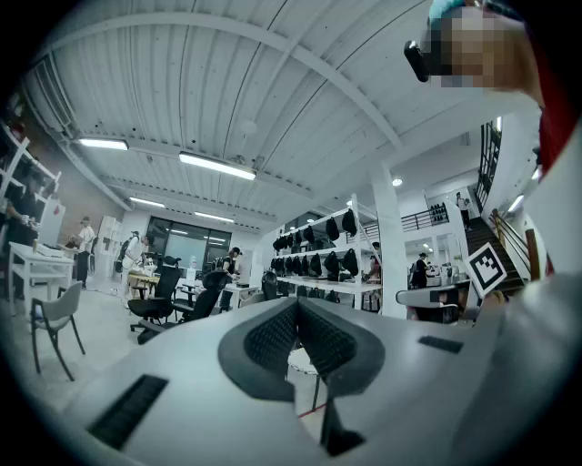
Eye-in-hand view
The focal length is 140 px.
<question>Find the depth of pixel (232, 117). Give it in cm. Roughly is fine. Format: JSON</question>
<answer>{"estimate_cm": 138}</answer>
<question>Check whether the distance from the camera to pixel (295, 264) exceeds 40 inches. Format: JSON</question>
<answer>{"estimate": true}</answer>
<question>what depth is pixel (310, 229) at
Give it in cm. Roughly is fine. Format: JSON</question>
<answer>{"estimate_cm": 193}</answer>
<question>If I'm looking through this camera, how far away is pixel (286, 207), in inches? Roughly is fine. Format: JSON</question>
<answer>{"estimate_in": 154}</answer>
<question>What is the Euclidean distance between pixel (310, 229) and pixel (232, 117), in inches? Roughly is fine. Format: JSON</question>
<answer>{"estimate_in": 73}</answer>
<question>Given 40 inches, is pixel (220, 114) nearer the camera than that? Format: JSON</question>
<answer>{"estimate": false}</answer>
